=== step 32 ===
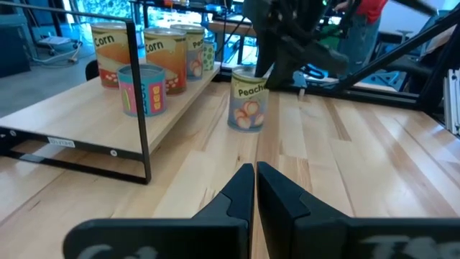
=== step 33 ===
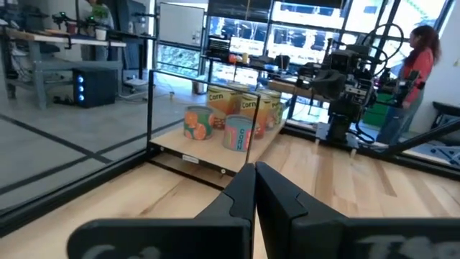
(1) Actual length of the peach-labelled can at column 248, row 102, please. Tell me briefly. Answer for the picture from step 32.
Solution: Physically, the peach-labelled can at column 248, row 102 is about 11.0 centimetres in length.
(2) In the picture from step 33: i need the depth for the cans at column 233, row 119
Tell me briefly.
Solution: The cans at column 233, row 119 lies at roughly 48.6 centimetres from the camera.
